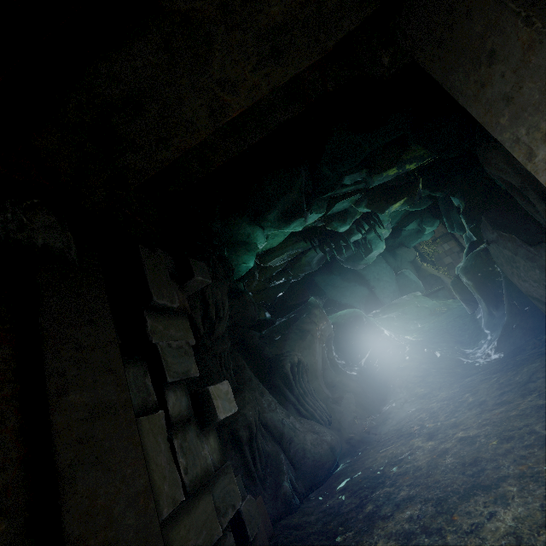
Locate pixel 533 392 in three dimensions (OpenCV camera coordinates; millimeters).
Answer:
(4035, 1856, 4227)

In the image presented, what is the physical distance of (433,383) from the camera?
26.2ft

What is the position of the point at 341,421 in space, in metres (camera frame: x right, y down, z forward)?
(1.92, 4.14, 7.64)

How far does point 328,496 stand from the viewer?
15.0 ft

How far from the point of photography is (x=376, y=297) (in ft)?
82.6

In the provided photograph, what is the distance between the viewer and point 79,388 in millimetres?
1428

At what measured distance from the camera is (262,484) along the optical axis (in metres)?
4.34

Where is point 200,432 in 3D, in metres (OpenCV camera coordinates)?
(-0.64, 1.39, 2.39)

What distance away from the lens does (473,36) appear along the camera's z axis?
1.17m

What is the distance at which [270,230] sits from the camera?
12586 millimetres

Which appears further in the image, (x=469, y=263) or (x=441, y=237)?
(x=441, y=237)

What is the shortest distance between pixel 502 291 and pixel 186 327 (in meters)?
11.4

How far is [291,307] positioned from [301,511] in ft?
22.3

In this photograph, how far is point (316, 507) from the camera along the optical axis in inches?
173

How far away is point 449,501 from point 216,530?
2.47 meters

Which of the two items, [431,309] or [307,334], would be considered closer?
[307,334]

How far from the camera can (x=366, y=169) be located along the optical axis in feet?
40.7

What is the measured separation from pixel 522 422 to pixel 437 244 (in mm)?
34414

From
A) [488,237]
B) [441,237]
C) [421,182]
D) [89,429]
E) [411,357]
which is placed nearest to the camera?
[89,429]

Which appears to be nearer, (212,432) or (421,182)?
(212,432)

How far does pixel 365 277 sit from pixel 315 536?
2409cm

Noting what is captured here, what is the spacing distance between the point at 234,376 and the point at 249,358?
2148 millimetres

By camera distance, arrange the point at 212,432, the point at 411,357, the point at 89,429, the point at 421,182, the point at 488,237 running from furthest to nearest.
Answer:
the point at 421,182 > the point at 411,357 > the point at 488,237 > the point at 212,432 > the point at 89,429
